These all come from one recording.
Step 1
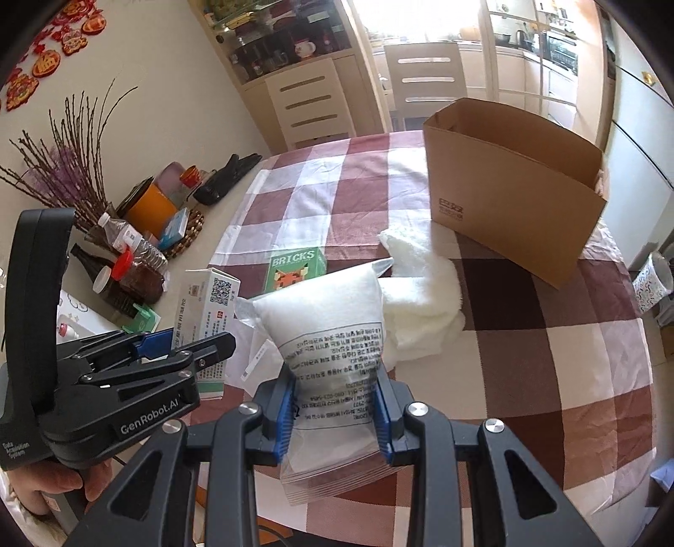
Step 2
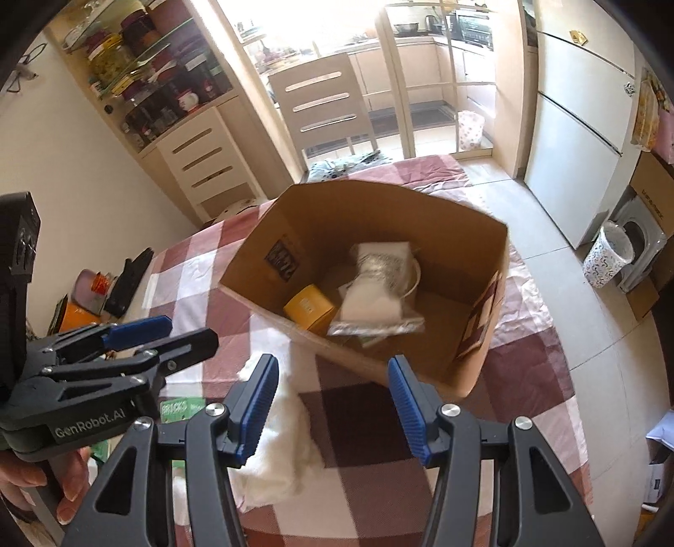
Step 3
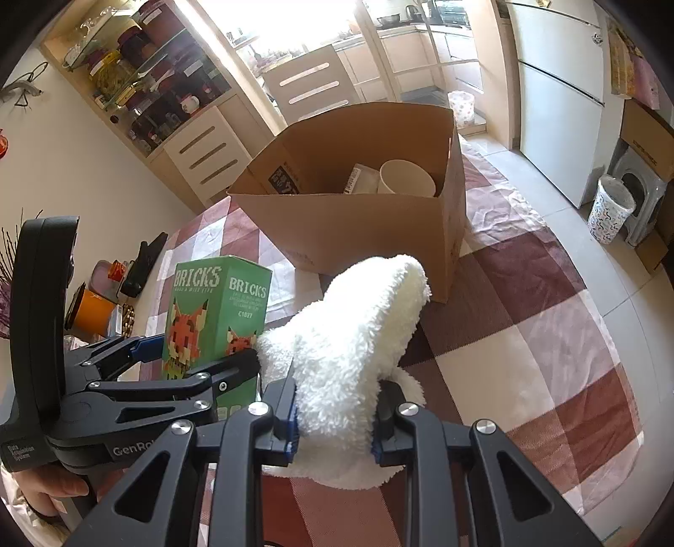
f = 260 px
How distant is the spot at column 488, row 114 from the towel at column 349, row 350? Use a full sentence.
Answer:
A string stretched from the towel at column 349, row 350 to the spot at column 488, row 114 would measure 198.8 centimetres.
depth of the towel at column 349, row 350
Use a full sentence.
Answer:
From the look of it, the towel at column 349, row 350 is 9.6 centimetres from the camera.
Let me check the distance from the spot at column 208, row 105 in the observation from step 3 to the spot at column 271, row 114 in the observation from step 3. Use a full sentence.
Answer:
The spot at column 208, row 105 in the observation from step 3 and the spot at column 271, row 114 in the observation from step 3 are 39.5 centimetres apart.
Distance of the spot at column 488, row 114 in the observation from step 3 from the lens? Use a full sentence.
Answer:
The distance between the lens and the spot at column 488, row 114 in the observation from step 3 is 123.2 centimetres.
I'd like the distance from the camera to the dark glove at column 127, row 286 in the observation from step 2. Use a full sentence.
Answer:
The dark glove at column 127, row 286 in the observation from step 2 is at a depth of 56.8 centimetres.
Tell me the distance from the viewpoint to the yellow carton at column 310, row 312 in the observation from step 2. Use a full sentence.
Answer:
Measured from the camera, the yellow carton at column 310, row 312 in the observation from step 2 is 29.4 centimetres away.
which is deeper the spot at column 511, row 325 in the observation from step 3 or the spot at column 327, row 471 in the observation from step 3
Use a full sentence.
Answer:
In terms of distance to the camera, between the spot at column 511, row 325 in the observation from step 3 and the spot at column 327, row 471 in the observation from step 3 the larger belongs to the spot at column 511, row 325 in the observation from step 3.
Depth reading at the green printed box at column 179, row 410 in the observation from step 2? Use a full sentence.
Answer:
Along the camera's viewing axis, the green printed box at column 179, row 410 in the observation from step 2 is 30.3 centimetres out.
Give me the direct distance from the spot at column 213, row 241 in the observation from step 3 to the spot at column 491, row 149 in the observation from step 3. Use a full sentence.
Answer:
The distance separating the spot at column 213, row 241 in the observation from step 3 and the spot at column 491, row 149 in the observation from step 3 is roughly 169.6 centimetres.
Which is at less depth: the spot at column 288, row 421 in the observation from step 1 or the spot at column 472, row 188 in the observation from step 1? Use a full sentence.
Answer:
Of the spot at column 288, row 421 in the observation from step 1 and the spot at column 472, row 188 in the observation from step 1, the one in front from the camera's view is the spot at column 288, row 421 in the observation from step 1.
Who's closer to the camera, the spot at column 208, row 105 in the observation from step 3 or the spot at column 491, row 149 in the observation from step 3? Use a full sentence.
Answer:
Weighing the spot at column 208, row 105 in the observation from step 3 against the spot at column 491, row 149 in the observation from step 3 for camera distance, the nearer is the spot at column 208, row 105 in the observation from step 3.
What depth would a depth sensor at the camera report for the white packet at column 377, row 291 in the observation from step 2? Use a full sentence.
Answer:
Relative to the camera, the white packet at column 377, row 291 in the observation from step 2 sits at a depth of 23.7 centimetres.
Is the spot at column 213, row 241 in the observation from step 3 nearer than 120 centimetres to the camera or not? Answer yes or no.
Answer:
Yes.
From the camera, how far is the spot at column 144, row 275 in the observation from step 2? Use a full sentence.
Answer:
In camera coordinates, the spot at column 144, row 275 in the observation from step 2 has a depth of 58.4 centimetres.
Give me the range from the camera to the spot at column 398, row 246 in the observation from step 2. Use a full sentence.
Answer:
In camera coordinates, the spot at column 398, row 246 in the observation from step 2 has a depth of 26.2 centimetres.
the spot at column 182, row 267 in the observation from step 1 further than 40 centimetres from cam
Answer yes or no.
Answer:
Yes.
